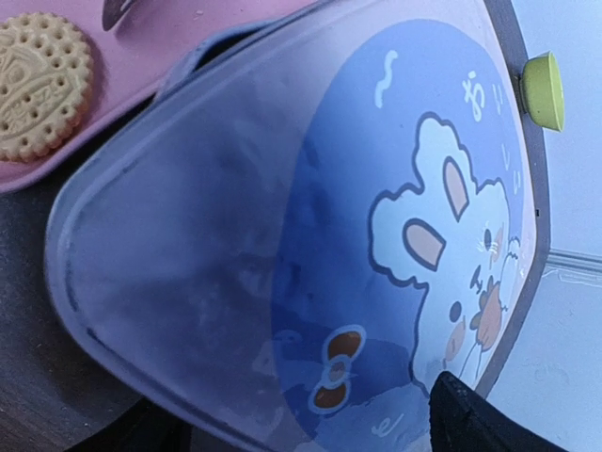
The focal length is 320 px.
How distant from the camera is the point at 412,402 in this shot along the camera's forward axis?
9.7cm

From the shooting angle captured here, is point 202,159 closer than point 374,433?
Yes

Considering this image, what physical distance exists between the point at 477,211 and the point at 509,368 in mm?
529

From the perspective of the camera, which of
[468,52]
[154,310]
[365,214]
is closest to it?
[154,310]

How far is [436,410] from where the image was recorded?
3.35 inches

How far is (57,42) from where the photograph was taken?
65mm

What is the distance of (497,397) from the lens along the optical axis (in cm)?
42.9

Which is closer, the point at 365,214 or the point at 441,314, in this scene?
the point at 365,214

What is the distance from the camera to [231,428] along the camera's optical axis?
2.23 inches

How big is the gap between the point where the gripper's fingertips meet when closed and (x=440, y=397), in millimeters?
41

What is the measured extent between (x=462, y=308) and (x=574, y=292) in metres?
0.67

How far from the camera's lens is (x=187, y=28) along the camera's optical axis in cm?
9.8

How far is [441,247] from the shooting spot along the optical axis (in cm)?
9.2

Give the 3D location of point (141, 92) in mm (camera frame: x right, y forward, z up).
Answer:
(-51, 85, 41)

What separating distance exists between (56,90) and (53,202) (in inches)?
1.42

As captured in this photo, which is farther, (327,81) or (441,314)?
(441,314)

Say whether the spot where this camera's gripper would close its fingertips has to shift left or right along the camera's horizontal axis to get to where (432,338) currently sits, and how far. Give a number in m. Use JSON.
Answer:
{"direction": "right", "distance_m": 0.041}

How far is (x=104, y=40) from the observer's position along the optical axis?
0.266ft

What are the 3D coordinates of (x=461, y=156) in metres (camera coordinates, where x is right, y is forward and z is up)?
(0.050, 0.093, 0.021)

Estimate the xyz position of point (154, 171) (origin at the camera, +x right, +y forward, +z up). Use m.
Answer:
(-0.023, 0.044, 0.008)

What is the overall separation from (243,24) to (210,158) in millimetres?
94

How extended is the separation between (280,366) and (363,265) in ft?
0.10

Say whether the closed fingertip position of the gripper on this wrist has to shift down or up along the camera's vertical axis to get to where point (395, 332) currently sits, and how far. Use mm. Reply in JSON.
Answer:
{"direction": "up", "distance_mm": 24}

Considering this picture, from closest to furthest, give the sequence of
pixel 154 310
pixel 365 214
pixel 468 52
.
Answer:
pixel 154 310 → pixel 365 214 → pixel 468 52

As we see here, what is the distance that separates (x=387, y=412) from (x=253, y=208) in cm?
8.1

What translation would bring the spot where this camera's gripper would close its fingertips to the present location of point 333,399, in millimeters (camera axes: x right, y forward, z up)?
(6, -18, 9)

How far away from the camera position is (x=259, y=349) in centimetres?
6.0
